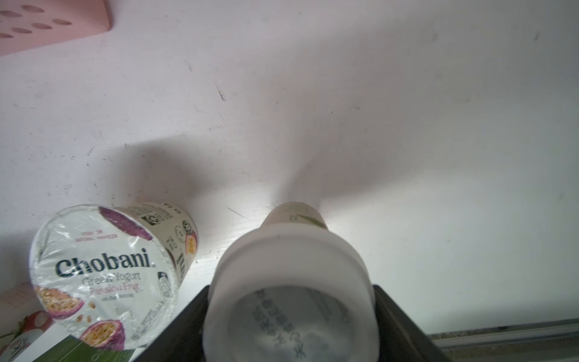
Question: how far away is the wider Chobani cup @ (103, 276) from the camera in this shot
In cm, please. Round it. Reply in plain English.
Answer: 13 cm from the camera.

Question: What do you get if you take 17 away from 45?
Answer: 28

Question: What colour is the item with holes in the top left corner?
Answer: Pink

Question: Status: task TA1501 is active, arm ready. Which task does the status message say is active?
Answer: TA1501

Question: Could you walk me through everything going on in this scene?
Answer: A rounded white object sits between dark gripper fingers above a pale surface with a few small marks. To its left is a Chobani yogurt cup with a printed lid, and part of a pink item with holes shows in the top corner. Some colourful items peek in at the lower left.

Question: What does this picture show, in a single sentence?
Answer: It shows a gripper's view of a rounded white object and a Chobani yogurt cup on a pale surface, with part of a pink item with holes in the corner.

